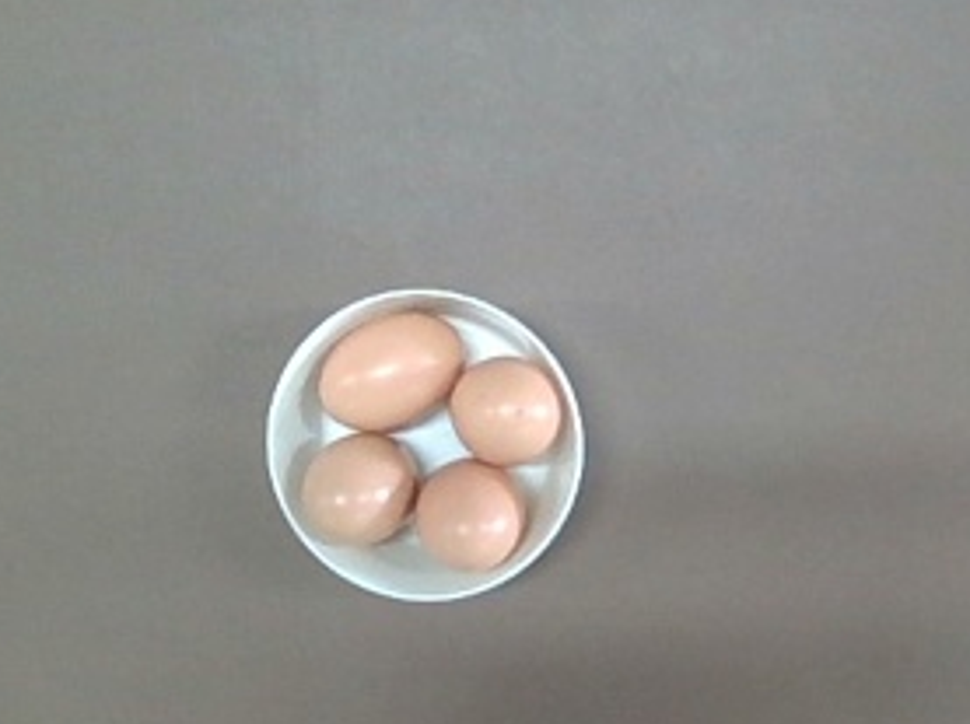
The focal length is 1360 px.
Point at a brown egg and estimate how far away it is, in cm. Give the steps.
Position in the image: (393, 368)
Opposite edges: (320, 370), (460, 370)
Apparent size = 460 - 320 = 140 px
Actual size ~ 5.3 cm
Distance = focal length * actual size / apparent size = 1360 * 5.3 / 140 = 51.5 cm
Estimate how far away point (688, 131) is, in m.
0.535
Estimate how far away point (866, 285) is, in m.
0.546
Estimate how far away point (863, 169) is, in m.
0.538
